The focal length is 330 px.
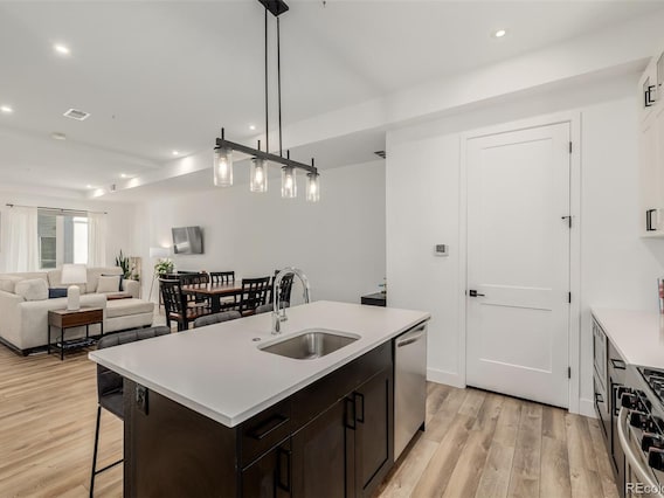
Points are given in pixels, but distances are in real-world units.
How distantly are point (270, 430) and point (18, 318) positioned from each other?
487 centimetres

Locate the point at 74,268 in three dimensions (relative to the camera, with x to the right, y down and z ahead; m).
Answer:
(-4.49, 0.34, 5.75)

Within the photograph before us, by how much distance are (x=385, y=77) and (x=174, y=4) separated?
1768 millimetres

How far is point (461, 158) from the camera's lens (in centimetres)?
318

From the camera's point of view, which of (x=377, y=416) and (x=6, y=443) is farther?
(x=6, y=443)

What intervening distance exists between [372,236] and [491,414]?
267 centimetres

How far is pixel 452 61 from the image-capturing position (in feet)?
9.18

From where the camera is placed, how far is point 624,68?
2.43 m

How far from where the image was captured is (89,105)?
3.54 metres

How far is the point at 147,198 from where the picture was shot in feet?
26.2

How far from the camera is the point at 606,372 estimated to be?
2.05 m

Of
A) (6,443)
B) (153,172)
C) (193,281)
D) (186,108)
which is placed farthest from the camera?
(153,172)

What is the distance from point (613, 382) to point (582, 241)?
1228 mm

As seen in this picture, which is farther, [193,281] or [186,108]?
[193,281]

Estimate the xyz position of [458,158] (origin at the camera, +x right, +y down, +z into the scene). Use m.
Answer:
(1.20, -0.86, 3.19)

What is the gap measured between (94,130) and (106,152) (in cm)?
96

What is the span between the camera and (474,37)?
8.18 feet

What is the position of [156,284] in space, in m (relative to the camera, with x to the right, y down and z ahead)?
(-4.37, 0.88, 8.22)

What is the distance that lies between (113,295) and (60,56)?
183 inches

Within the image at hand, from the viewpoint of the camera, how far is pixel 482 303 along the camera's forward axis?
10.2ft

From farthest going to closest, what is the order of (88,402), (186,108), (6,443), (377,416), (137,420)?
(186,108)
(88,402)
(6,443)
(377,416)
(137,420)

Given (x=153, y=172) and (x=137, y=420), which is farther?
(x=153, y=172)

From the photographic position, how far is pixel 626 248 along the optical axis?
252 cm
